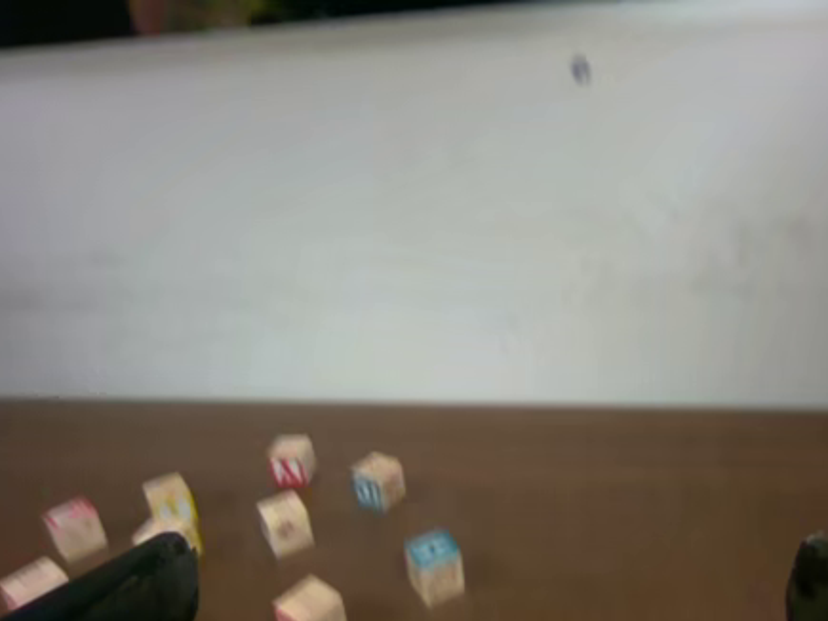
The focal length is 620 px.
can u tell if the cube at <311, 618> is left or right of gripper
a. left b. right
a

In this image, how far are the gripper's fingertips from the pale block at <280, 511>?
a. 419 mm b. 734 mm c. 1287 mm
a

From the fingertips, how far forward (along the gripper axis) is the cube at <311, 618>?
a. 135 mm b. 196 mm
b

